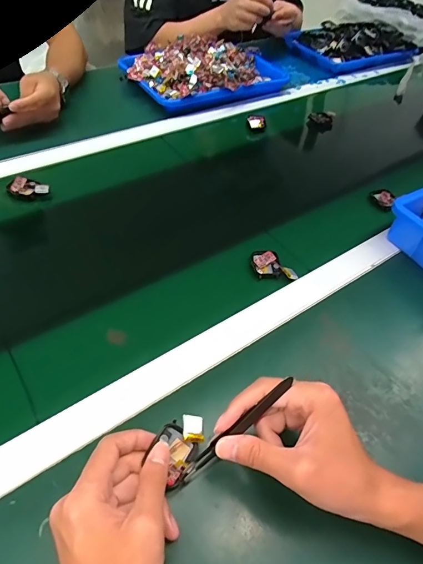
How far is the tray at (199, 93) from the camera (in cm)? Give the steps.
Edge pixels: (118, 61), (288, 78)
Physical size ~ 38.5 cm
Size in the image = sqrt((288 - 118)**2 + (78 - 61)**2) = 171 px
Focal length ~ 370 px
Depth = focal length * physical size / size in the image = 370 * 38.5 / 171 = 83.3 cm
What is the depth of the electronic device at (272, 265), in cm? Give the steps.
Edge pixels: (252, 268), (295, 272)
Physical size ~ 5.8 cm
Size in the image = sqrt((295 - 252)**2 + (272 - 268)**2) = 43 px
Depth = focal length * physical size / size in the image = 370 * 5.8 / 43 = 49.9 cm
